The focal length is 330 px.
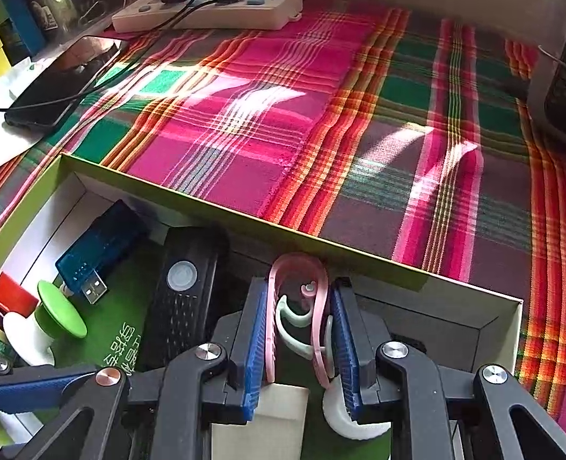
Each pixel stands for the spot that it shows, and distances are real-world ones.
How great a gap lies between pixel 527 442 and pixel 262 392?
3.21 inches

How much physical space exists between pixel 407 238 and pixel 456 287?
5.5 centimetres

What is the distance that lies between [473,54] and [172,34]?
0.322 meters

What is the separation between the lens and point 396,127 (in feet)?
0.635

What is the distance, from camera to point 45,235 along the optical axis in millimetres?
167

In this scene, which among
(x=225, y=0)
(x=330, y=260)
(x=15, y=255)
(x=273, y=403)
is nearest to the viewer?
(x=273, y=403)

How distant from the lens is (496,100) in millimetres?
205

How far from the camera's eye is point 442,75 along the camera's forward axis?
22.5cm

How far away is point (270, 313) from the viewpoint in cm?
11.1

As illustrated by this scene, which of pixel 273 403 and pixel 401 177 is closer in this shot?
pixel 273 403

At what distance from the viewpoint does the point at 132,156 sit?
0.666ft

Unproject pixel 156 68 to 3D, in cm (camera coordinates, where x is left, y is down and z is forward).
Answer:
(12.2, -15.0, 26.9)

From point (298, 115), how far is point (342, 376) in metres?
0.167

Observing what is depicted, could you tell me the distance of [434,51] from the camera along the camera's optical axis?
0.248 metres

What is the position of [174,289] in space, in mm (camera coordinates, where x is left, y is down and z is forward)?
(42, 23, 123)

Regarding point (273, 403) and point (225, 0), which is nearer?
point (273, 403)

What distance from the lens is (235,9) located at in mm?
280

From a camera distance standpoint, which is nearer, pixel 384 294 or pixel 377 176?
pixel 384 294

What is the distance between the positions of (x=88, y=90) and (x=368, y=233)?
0.281m

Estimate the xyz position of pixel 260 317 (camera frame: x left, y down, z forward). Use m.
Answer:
(0.007, 0.027, 0.099)

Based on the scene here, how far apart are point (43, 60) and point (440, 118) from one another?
1.852 feet

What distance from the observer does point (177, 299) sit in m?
0.121

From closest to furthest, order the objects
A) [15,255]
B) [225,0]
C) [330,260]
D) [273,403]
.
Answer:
[273,403], [330,260], [15,255], [225,0]
